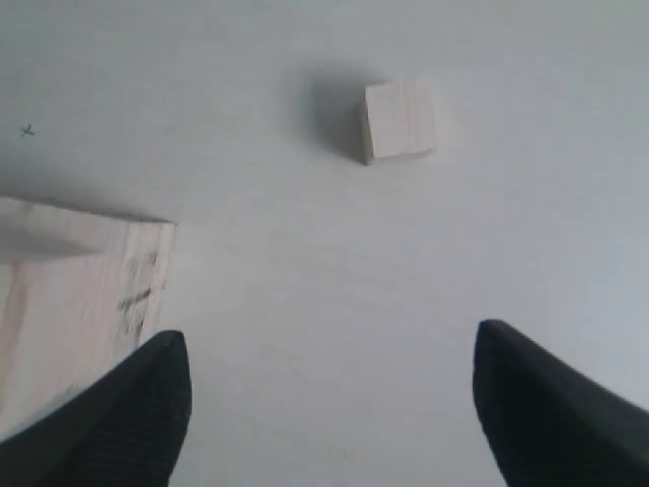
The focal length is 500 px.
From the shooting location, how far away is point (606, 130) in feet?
1.087

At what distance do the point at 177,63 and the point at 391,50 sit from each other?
0.138 meters

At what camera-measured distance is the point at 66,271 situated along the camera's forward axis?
20.1cm

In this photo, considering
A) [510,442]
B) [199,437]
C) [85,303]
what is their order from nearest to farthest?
[510,442]
[85,303]
[199,437]

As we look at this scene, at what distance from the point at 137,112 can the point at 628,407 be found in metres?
0.309

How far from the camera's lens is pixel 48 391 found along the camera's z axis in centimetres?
20.7

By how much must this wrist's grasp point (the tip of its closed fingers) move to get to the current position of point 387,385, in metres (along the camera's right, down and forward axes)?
(0.040, 0.069, 0.201)

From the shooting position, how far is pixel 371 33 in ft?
1.072

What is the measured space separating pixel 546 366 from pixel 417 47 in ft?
0.902

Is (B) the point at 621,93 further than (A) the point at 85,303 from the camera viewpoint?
Yes

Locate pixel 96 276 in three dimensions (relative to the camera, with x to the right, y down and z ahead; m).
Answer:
(-0.104, 0.024, 0.232)

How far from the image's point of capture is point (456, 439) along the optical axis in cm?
32.2

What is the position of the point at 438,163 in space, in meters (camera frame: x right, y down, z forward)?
(0.075, -0.039, 0.326)

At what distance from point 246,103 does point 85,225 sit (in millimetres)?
131

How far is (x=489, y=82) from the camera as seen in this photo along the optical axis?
32.9 centimetres

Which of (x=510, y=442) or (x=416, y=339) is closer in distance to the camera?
(x=510, y=442)

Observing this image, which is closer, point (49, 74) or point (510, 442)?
point (510, 442)

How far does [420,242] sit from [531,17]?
16.6 cm

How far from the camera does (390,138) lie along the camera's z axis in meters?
0.285

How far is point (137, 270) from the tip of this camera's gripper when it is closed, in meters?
0.168

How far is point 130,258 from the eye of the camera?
0.797ft

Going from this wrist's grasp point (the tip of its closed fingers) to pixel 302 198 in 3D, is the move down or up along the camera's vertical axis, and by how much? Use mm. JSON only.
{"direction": "up", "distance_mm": 50}

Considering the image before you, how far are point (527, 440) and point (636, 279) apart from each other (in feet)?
0.948

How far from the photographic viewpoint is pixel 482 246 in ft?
1.069

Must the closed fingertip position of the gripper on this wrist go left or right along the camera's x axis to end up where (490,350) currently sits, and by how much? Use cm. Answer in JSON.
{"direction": "right", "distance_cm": 3.5}

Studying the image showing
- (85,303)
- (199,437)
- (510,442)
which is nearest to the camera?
(510,442)

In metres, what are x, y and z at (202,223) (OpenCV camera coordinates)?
(-0.077, 0.000, 0.319)
